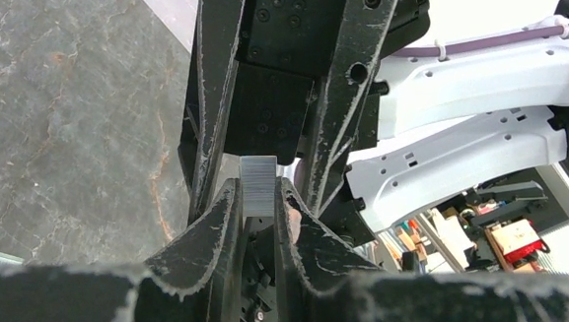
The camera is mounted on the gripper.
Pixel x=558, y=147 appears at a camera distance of 39 cm.
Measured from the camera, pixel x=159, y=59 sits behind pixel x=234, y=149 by 34 cm.
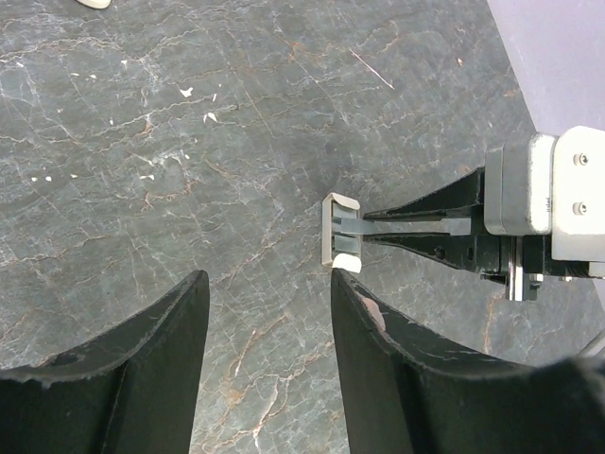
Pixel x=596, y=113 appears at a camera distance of 65 cm.
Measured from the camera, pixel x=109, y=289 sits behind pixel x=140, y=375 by 16 cm.
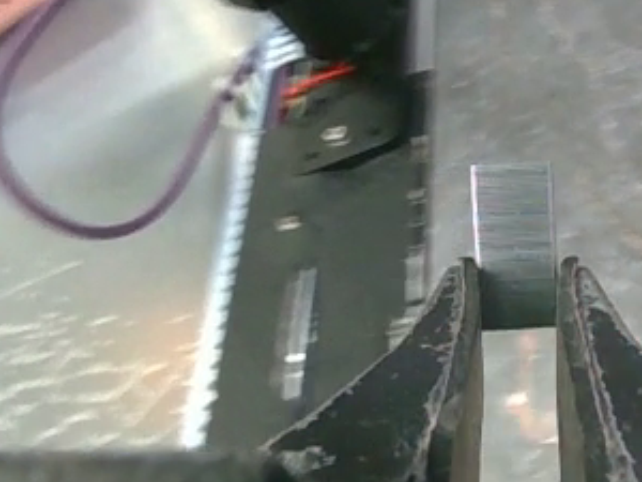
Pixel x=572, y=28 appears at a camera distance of 45 cm.
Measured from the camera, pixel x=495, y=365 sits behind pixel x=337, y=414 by 29 cm.
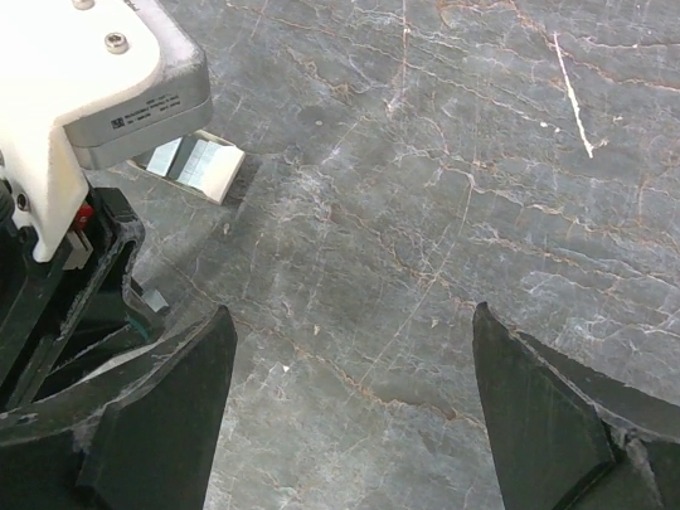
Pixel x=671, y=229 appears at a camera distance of 24 cm.
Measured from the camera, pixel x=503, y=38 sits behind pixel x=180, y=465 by 18 cm.
